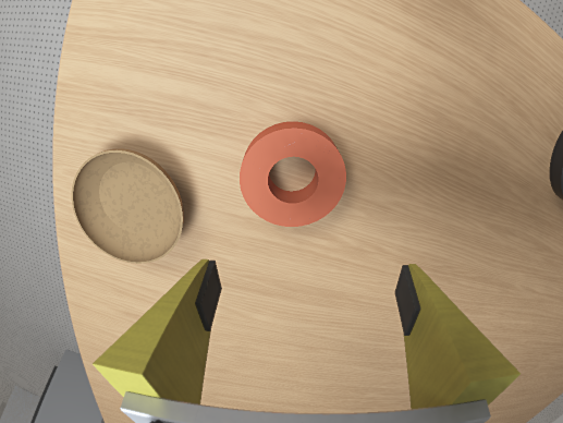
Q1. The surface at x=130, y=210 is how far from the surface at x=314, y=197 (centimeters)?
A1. 13.7 centimeters

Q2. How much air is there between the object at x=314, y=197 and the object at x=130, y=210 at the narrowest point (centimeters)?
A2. 4.1 centimeters

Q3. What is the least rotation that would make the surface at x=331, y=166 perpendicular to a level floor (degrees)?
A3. 90 deg

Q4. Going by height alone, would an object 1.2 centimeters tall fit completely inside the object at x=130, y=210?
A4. yes

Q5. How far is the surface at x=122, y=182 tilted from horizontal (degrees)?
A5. 0 deg

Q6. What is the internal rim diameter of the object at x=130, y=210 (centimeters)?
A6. 8.5 centimeters

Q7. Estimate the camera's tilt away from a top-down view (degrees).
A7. 28 deg

